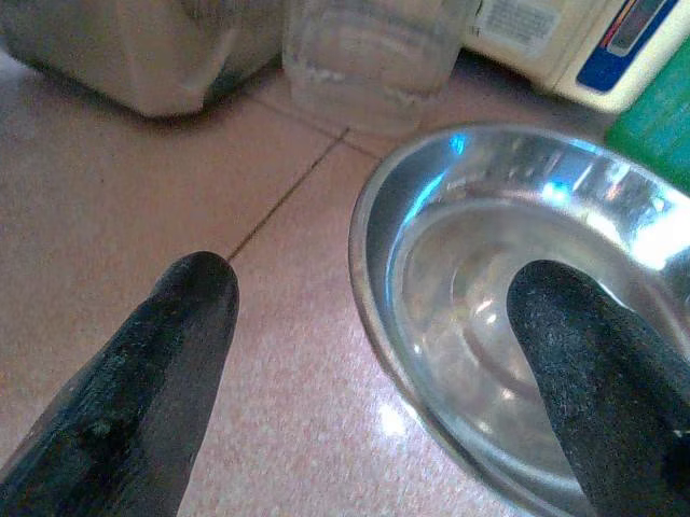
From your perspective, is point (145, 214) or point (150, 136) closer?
point (145, 214)

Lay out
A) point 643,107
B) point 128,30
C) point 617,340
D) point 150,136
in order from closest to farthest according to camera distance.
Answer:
1. point 617,340
2. point 128,30
3. point 150,136
4. point 643,107

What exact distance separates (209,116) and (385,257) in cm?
11.0

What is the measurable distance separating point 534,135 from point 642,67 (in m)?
0.07

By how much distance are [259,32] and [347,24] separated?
40mm

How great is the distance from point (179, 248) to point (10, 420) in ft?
0.23

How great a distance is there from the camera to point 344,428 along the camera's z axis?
13.0cm

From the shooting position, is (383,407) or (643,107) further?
(643,107)

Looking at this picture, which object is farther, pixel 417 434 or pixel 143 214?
pixel 143 214

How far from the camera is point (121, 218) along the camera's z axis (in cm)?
16.3

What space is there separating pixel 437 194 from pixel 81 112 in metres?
0.16

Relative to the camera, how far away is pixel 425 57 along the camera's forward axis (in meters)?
0.20

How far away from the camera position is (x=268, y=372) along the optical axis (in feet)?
0.45

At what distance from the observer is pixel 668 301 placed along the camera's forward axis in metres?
0.18

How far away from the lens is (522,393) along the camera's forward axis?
0.14 m

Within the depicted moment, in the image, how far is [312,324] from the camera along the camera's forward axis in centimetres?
14.8

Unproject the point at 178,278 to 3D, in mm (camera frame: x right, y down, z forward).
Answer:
(-33, 4, 84)

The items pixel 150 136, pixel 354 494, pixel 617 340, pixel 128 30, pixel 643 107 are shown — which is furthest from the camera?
pixel 643 107

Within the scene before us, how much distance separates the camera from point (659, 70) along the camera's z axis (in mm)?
204

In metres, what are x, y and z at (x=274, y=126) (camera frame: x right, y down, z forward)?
(-0.035, -0.063, 0.206)

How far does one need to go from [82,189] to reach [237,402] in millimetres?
107

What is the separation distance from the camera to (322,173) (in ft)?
0.63

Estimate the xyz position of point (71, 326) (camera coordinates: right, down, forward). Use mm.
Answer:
(-88, 21, 137)
